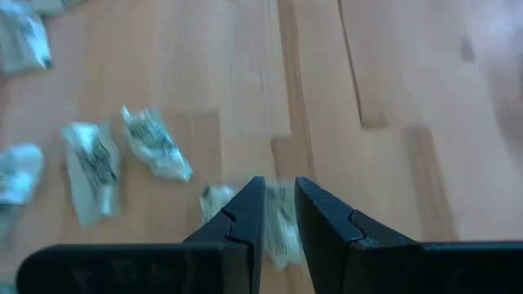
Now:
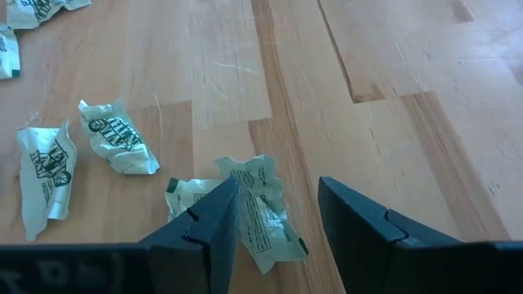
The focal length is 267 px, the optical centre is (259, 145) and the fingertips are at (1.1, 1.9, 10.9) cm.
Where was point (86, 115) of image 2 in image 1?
[127, 121]
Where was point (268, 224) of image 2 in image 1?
[285, 234]
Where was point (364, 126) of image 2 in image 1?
[368, 153]
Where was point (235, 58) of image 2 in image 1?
[261, 72]
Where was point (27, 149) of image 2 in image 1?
[73, 146]
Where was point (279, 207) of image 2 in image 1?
[294, 220]
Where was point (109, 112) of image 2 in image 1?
[148, 119]
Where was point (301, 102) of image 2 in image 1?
[318, 123]
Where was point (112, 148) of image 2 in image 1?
[152, 153]
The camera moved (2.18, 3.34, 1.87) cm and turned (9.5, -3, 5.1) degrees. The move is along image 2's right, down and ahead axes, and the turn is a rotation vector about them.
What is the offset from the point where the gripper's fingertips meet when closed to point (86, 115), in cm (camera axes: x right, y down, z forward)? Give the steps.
Match in image 1: (127, 121)
Lens distortion: small
Without the rotation = (127, 121) rotated by (-9.5, 3, -5.1) degrees = (144, 176)
Parallax in y = 176 - 115 = 61 px
Pixels from centre = 176 - 145 = 31 px
Depth = (focal length · move down - pixels from centre · move ahead) / parallax = (267 · 3.34 - 31 · 1.87) / 61 = (891.78 - 57.97) / 61 = 833.81 / 61 = 13.7 cm
Right of the camera = (x - centre x) · depth / focal length = (86 - 259) · 13.7 / 267 = -8.9 cm
Down from the camera = (y - centre y) · depth / focal length = (115 - 145) · 13.7 / 267 = -1.5 cm
From the fingertips = (right, down, depth) - fingertips = (-8.9, -1.5, 13.7) - (1.1, 1.9, 10.9) = (-10.0, -3.4, 2.8) cm
If I closed now, would that point be between the fingertips? no
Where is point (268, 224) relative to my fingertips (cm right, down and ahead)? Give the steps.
Match in image 1: (285, 234)
Lens distortion: small
Without the rotation = (285, 234) rotated by (-9.5, 3, -5.1) degrees = (312, 284)
Parallax in y = 284 - 224 = 60 px
Pixels from centre = 284 - 145 = 139 px
Depth = (focal length · move down - pixels from centre · move ahead) / parallax = (267 · 3.34 - 139 · 1.87) / 60 = (891.78 - 259.93) / 60 = 631.85 / 60 = 10.5 cm
Right of the camera = (x - centre x) · depth / focal length = (268 - 259) · 10.5 / 267 = 0.4 cm
Down from the camera = (y - centre y) · depth / focal length = (224 - 145) · 10.5 / 267 = 3.1 cm
From the fingertips = (right, down, depth) - fingertips = (0.4, 3.1, 10.5) - (1.1, 1.9, 10.9) = (-0.7, 1.2, -0.4) cm
If I closed now, would that point be between the fingertips? maybe
